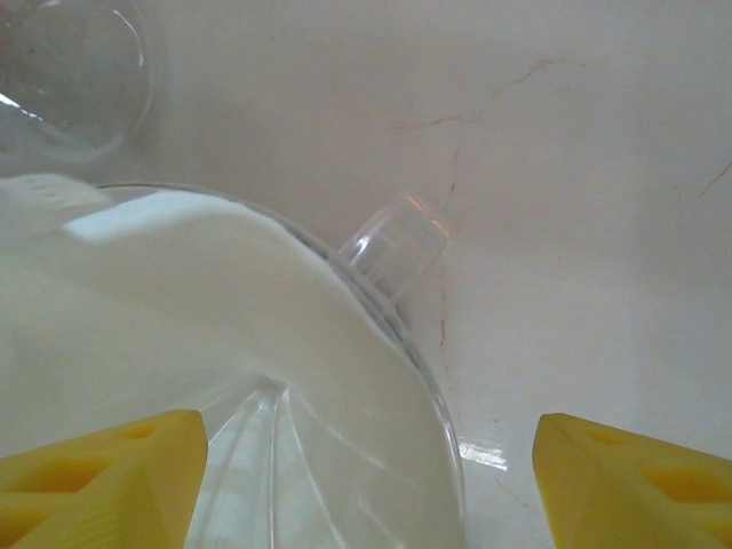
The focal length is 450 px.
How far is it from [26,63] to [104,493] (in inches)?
11.47

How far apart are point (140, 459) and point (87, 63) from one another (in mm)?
264

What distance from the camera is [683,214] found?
0.735 ft

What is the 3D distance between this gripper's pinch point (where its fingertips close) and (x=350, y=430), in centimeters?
6.5

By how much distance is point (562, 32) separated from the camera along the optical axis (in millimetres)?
226

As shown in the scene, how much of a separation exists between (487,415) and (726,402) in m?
0.119

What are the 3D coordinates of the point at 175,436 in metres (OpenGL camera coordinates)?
(-0.034, -0.029, -0.081)

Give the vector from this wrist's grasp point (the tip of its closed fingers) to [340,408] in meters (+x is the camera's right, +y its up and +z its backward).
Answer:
(-0.009, -0.012, -0.060)

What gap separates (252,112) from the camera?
24.3 centimetres

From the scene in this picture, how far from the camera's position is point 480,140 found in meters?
0.232

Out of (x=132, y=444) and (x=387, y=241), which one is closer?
(x=132, y=444)

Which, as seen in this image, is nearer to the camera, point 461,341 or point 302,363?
point 302,363

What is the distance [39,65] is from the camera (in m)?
0.254

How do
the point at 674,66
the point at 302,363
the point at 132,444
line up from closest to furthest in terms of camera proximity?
the point at 132,444 → the point at 302,363 → the point at 674,66

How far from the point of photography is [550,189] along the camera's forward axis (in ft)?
0.754

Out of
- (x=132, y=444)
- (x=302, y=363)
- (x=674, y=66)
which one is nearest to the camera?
(x=132, y=444)

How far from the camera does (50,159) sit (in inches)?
10.06

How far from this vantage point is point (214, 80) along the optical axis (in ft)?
0.802

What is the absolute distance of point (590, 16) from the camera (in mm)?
225

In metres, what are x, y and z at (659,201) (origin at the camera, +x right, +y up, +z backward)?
(0.149, 0.037, -0.225)

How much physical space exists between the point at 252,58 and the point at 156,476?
227mm

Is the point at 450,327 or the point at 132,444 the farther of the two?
the point at 450,327

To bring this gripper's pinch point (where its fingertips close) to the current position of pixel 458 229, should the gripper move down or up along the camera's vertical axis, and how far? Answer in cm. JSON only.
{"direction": "up", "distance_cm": 5.7}

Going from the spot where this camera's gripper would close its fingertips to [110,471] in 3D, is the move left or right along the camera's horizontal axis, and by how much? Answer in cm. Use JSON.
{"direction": "left", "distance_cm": 3.9}

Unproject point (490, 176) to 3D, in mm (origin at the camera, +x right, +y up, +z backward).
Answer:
(65, 51, -232)

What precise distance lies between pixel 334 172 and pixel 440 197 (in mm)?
58

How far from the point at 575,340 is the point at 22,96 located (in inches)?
13.21
